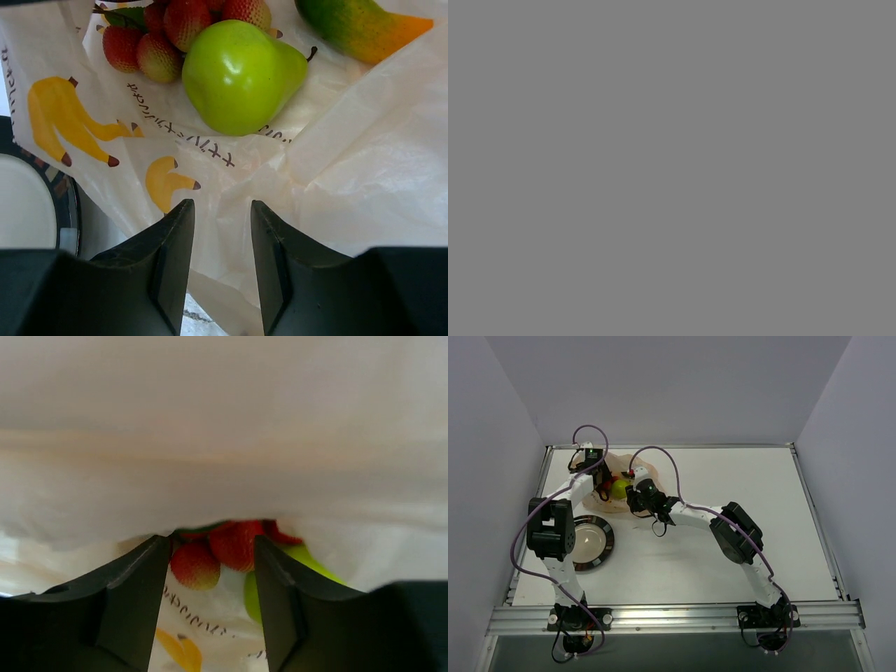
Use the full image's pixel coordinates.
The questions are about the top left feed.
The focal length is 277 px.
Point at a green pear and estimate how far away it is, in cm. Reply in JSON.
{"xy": [242, 76], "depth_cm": 16.9}
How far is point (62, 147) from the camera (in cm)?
15.0
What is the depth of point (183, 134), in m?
0.224
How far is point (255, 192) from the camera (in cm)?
19.7
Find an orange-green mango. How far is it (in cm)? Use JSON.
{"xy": [357, 28], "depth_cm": 18.8}
